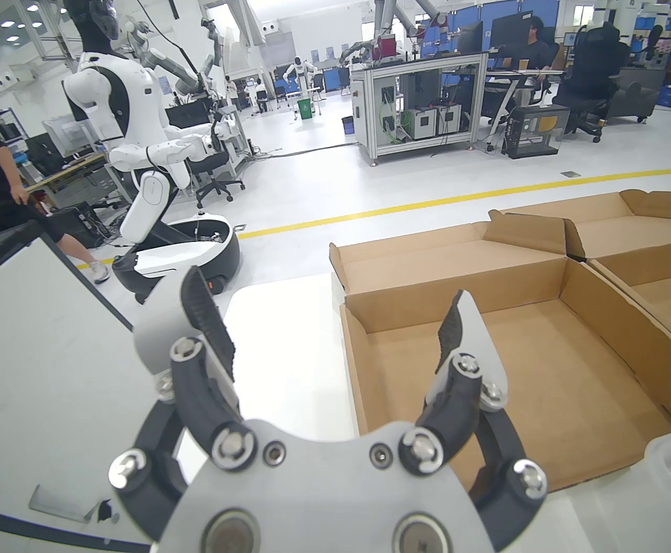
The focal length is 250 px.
The distance between the lens and the surface at (x=261, y=87) is 562 centimeters.
From the lens, the surface at (x=254, y=32) is about 484 centimeters away.
The distance between the camera and the surface at (x=388, y=209) comes out to 206 centimeters.
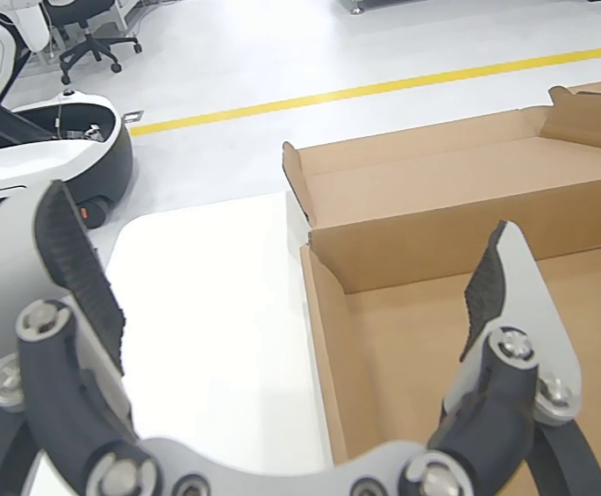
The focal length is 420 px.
The distance between the lens and the surface at (x=176, y=32) is 293 centimeters.
From the lens, the surface at (x=155, y=131) is about 199 centimeters away.
The distance between the camera and the surface at (x=186, y=117) comes out to 206 centimeters.
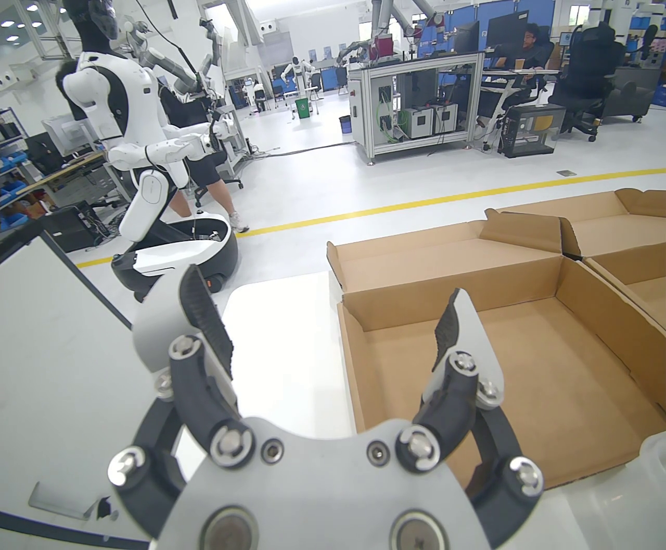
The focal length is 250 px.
The distance between the lens and the surface at (x=491, y=55) is 229 centimeters.
From the lens, the surface at (x=424, y=124) is about 261 centimeters away.
The distance between the camera and the surface at (x=316, y=247) comes out to 180 centimeters.
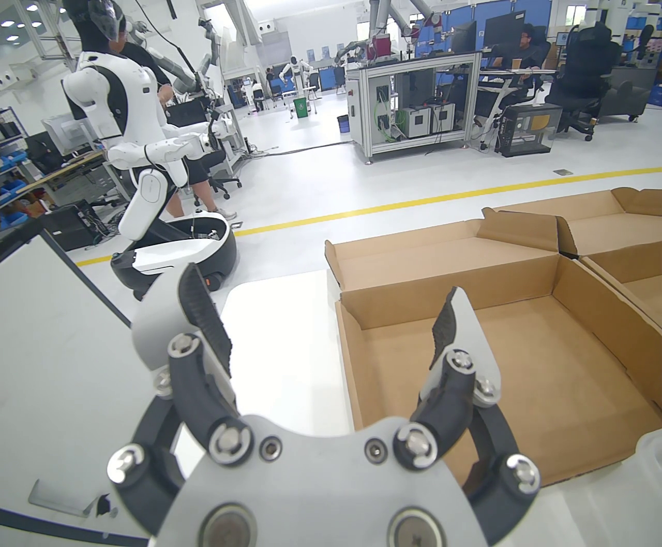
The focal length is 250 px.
The distance between the lens and the surface at (x=369, y=416) is 23 centimeters.
From the lens, the surface at (x=280, y=255) is about 179 centimeters away.
The distance between the camera and the surface at (x=134, y=403) comes out to 49 centimeters.
